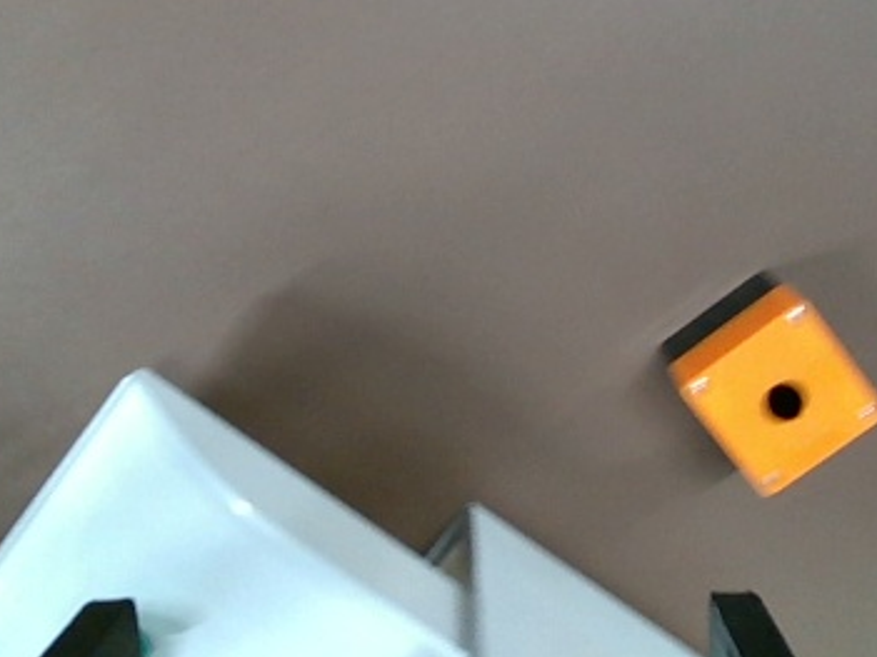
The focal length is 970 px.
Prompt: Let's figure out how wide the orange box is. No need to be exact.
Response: ~77 millimeters

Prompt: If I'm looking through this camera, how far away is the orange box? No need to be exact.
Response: ~473 millimeters

